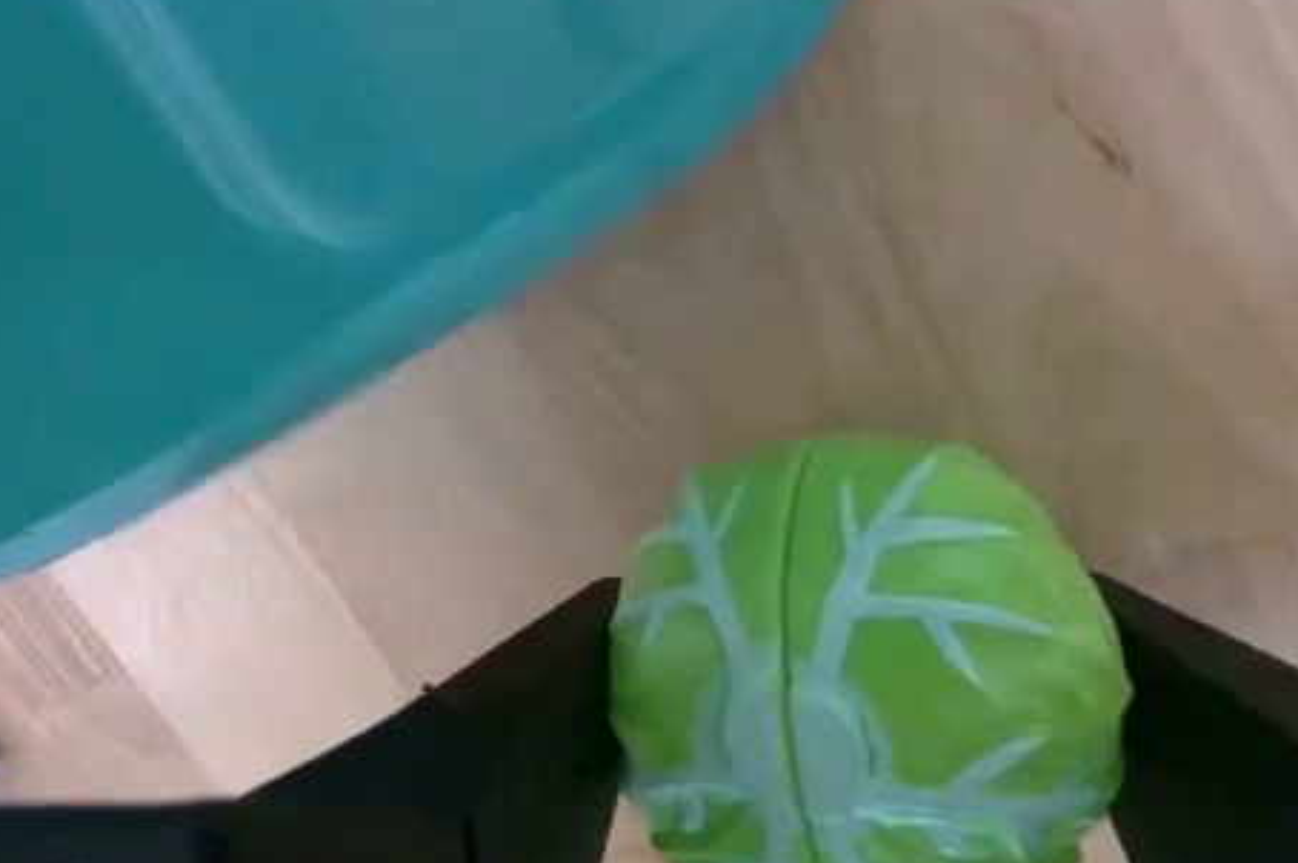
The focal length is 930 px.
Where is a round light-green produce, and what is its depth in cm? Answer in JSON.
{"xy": [873, 684], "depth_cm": 7.4}
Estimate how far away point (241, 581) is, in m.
0.137
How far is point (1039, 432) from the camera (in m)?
0.104
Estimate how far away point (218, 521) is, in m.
0.133
